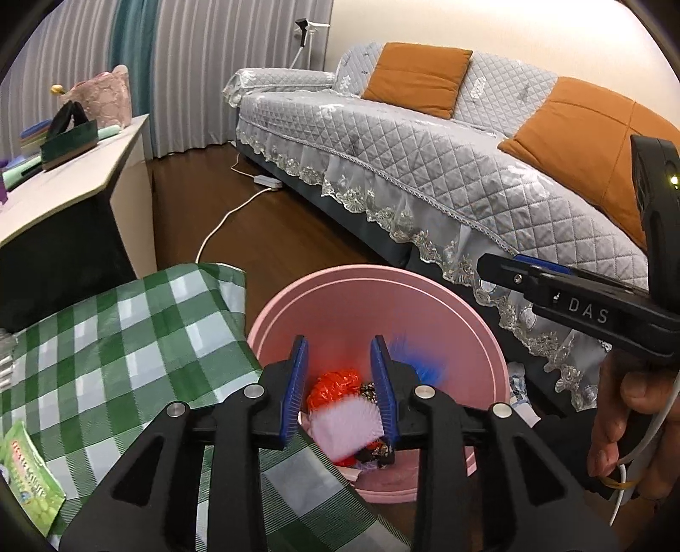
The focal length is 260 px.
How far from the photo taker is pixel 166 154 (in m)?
1.481

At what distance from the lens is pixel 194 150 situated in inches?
63.11

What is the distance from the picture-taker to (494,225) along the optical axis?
404 mm

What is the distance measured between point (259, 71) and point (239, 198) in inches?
34.15

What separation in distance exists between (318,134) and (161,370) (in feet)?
2.489

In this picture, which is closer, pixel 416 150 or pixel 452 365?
pixel 452 365

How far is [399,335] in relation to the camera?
34.1cm

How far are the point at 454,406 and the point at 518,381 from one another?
0.504 m

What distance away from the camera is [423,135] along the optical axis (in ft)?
1.514

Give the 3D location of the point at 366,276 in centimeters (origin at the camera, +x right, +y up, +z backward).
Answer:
(3.1, 0.1, -30.7)

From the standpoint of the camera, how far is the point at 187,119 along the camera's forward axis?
1.418 metres

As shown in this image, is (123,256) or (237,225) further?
(237,225)

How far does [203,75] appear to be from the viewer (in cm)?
125.4

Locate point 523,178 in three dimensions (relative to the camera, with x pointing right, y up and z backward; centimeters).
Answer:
(30.5, 16.5, -33.6)

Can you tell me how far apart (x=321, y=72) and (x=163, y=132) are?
1.203 meters

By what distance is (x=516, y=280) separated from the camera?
125 millimetres
